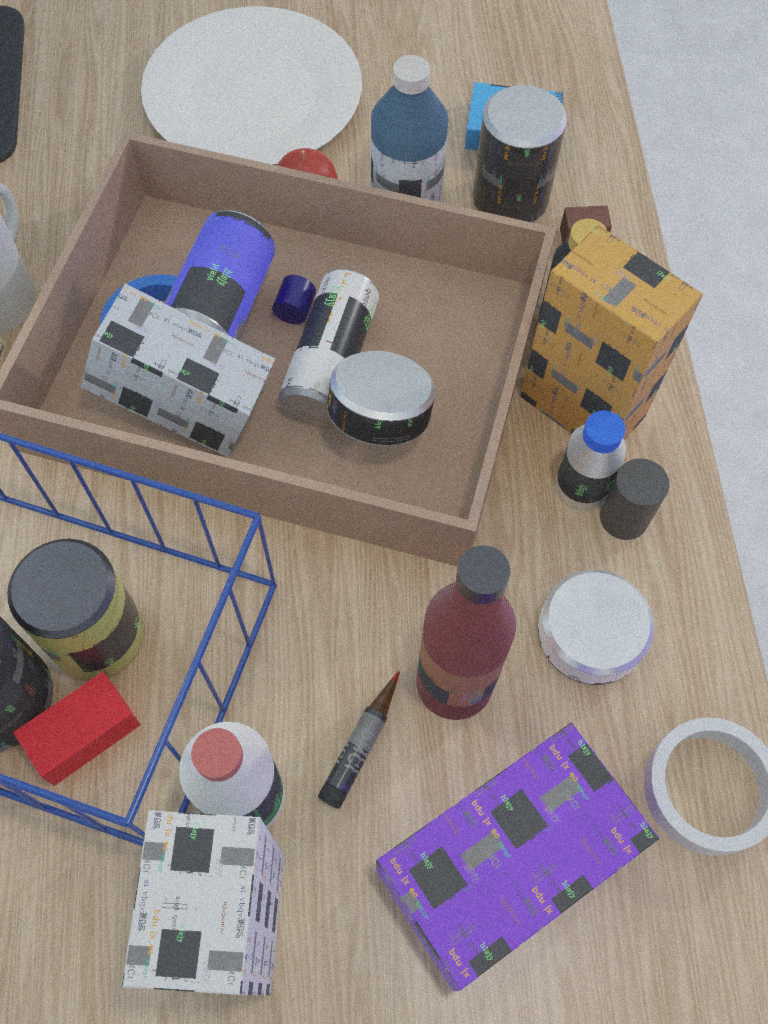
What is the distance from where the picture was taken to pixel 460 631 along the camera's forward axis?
0.635 meters

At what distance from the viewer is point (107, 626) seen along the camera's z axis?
721mm

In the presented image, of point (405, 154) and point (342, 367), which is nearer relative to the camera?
point (342, 367)

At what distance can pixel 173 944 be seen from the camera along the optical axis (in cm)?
54.9

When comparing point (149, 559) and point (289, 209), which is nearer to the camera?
point (149, 559)

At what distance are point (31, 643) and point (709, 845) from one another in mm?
528

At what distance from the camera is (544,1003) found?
700 mm

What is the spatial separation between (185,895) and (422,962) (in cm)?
22.6

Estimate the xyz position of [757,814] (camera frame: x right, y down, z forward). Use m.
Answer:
(0.273, 0.221, 0.752)

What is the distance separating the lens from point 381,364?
83.4 cm

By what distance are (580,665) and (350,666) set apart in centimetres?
17.6

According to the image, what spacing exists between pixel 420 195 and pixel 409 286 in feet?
0.266

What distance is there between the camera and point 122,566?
0.834 meters

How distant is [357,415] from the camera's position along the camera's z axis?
796mm

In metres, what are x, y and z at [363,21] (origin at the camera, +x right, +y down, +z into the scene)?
(-0.022, -0.528, 1.105)

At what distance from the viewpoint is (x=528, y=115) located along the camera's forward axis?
901 millimetres

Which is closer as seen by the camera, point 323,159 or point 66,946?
point 66,946
